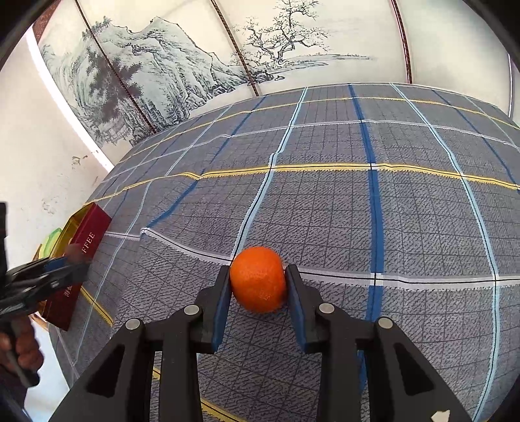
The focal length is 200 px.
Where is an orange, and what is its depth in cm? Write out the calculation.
Pixel: (258, 277)
Endpoints: (231, 285), (285, 275)
Apparent size = sqrt((285 - 231)^2 + (285 - 275)^2) = 55 px
Actual size: about 2.9 cm
Depth = focal length * actual size / apparent size = 200 * 2.9 / 55 = 10.5 cm
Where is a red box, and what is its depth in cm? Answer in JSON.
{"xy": [94, 229], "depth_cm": 26.3}
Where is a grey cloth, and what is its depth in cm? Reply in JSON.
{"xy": [357, 211], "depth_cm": 14.0}
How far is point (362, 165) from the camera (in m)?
0.168
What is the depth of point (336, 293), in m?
0.109
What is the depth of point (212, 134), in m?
0.360
